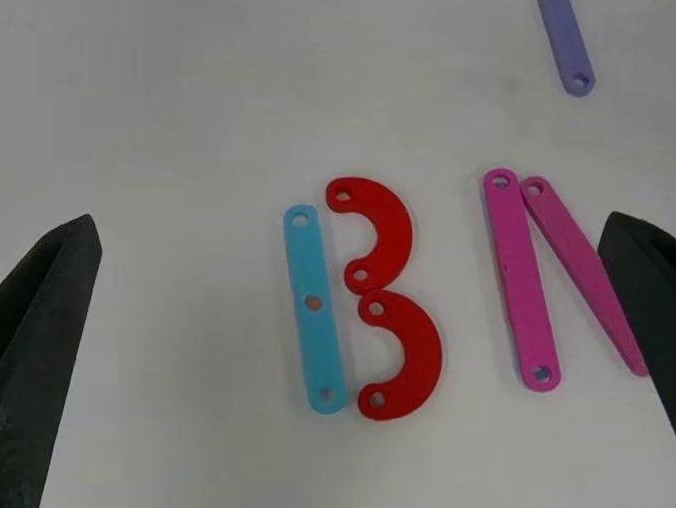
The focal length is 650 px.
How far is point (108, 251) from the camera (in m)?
0.39
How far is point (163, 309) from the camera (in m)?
0.38
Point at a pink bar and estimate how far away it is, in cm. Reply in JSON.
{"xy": [508, 217], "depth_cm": 37.0}
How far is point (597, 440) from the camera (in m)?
0.34
